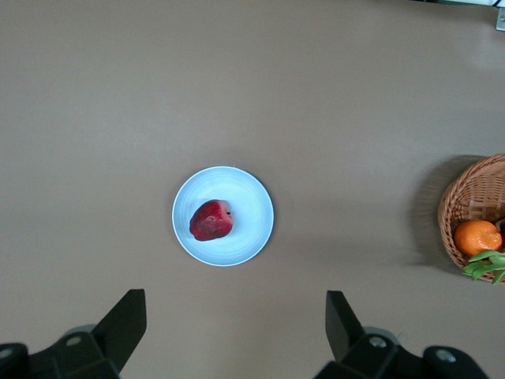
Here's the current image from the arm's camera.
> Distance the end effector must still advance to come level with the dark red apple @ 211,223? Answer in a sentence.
The along-axis distance from the fingertips to the dark red apple @ 211,223 works out to 39.4 centimetres.
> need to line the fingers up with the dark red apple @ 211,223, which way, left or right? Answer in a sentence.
To bring the tool in line with the dark red apple @ 211,223, nudge it left.
